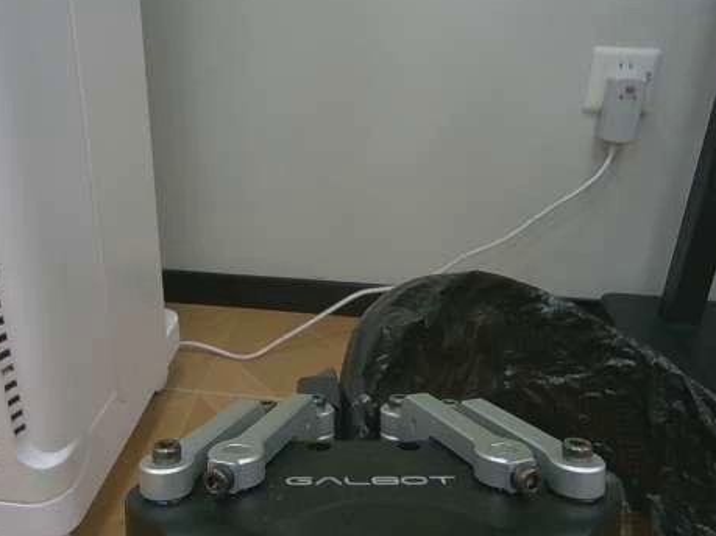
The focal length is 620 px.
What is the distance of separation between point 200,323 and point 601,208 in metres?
0.629

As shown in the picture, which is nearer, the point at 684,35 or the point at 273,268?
the point at 684,35

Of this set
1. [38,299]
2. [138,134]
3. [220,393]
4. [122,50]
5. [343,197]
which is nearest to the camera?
[38,299]

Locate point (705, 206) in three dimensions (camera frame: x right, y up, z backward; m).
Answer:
(0.427, 0.076, -0.776)

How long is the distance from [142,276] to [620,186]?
0.668 m

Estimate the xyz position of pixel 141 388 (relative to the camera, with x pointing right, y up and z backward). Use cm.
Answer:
(-23.9, -13.4, -66.6)

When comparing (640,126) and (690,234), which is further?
(640,126)

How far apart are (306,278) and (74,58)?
22.87 inches

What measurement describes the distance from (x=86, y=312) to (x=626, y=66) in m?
0.725

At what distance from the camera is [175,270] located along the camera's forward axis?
0.998 meters

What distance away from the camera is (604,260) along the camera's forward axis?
3.102ft

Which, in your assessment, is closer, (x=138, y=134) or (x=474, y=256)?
(x=138, y=134)

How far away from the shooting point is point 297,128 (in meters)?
0.890

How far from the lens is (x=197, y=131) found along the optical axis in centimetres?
90.2

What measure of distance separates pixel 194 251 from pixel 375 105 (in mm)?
375

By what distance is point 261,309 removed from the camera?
101.0cm

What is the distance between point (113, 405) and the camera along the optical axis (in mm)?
585

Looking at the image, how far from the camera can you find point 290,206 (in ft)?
3.092

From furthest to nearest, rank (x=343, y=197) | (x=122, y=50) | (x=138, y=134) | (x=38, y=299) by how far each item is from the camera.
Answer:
(x=343, y=197) > (x=138, y=134) > (x=122, y=50) > (x=38, y=299)

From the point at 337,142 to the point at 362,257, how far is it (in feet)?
0.616

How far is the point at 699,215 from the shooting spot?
0.782 metres

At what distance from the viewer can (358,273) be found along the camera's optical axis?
0.983m

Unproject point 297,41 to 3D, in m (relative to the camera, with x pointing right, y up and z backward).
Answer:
(-0.085, 0.315, -0.838)
